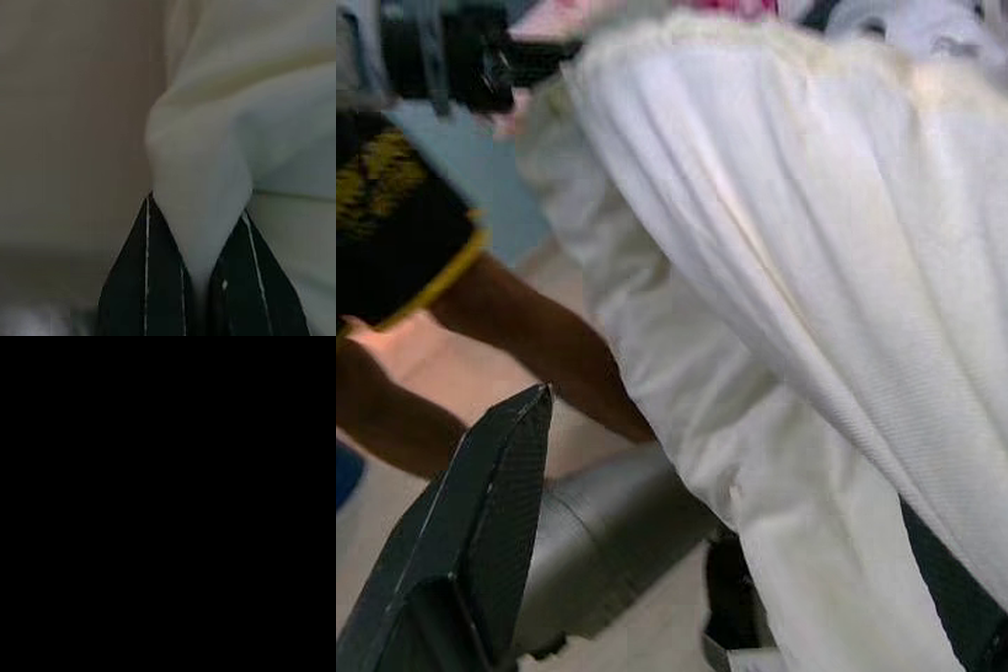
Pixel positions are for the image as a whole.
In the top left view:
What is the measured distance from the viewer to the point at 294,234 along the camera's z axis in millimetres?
96

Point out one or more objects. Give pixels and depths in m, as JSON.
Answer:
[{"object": "fabric", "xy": [205, 182], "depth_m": 0.077}]

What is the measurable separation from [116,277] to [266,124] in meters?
0.034

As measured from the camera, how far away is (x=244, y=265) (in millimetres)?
76

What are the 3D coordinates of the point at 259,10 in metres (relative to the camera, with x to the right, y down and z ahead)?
(0.016, -0.028, 0.087)

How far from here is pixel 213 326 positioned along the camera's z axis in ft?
0.242

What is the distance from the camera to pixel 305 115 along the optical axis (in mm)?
84

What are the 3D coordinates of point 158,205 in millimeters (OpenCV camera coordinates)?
(-2, 6, 81)

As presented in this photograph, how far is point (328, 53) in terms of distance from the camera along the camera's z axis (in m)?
0.085

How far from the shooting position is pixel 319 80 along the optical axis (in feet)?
0.269

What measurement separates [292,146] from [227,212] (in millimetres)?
18

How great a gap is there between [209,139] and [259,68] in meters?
0.017

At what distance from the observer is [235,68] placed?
84 mm

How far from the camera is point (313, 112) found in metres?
0.084
